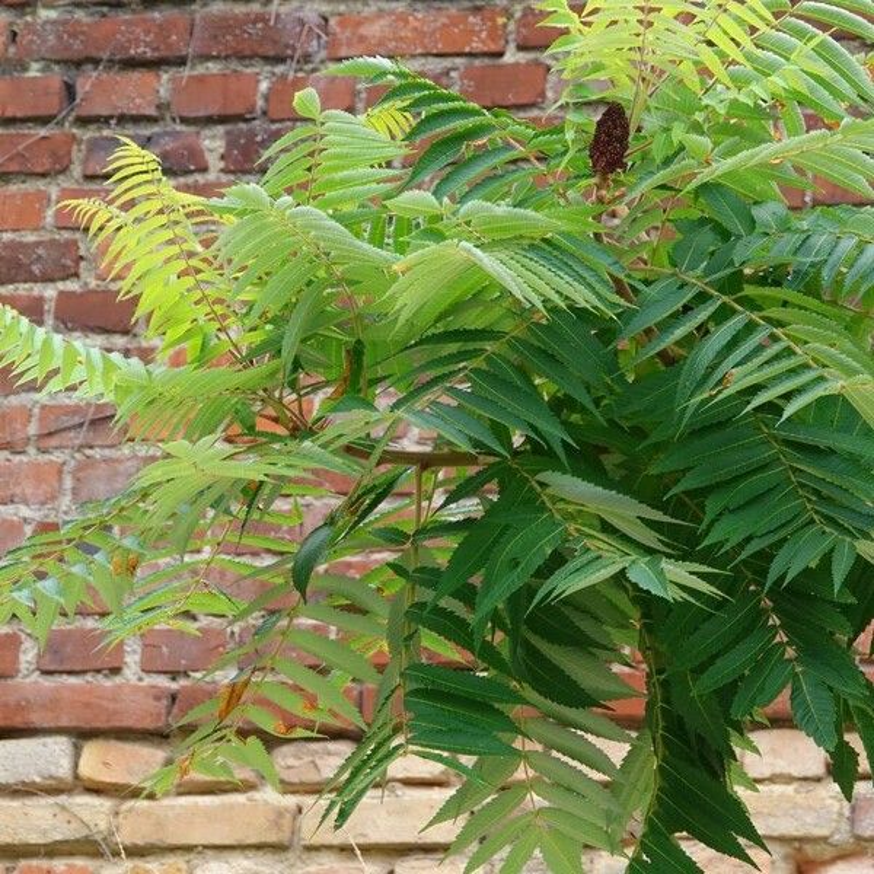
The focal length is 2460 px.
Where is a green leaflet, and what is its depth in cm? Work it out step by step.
Location: (815, 708)
Opposite edges: (800, 670), (829, 749)
Span in pixels = √((829 - 800)² + (749 - 670)²) = 84 px
True span ≈ 8.1 cm
Distance = focal length × true span / span in pixels = 2460 × 8.1 / 84 = 237.2 cm
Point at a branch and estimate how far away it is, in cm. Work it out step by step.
Location: (423, 458)
Opposite edges: (347, 453), (495, 459)
Span in pixels = √((495 - 347)² + (459 - 453)²) = 148 px
True span ≈ 16.3 cm
Distance = focal length × true span / span in pixels = 2460 × 16.3 / 148 = 270.9 cm
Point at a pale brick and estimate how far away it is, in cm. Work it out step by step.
Location: (209, 822)
Opposite edges: (118, 825), (296, 819)
Span in pixels = √((296 - 118)² + (825 - 819)²) = 178 px
True span ≈ 29.5 cm
Distance = focal length × true span / span in pixels = 2460 × 29.5 / 178 = 407.7 cm
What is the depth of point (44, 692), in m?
4.160
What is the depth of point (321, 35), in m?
4.459
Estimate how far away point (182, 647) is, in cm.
414.5
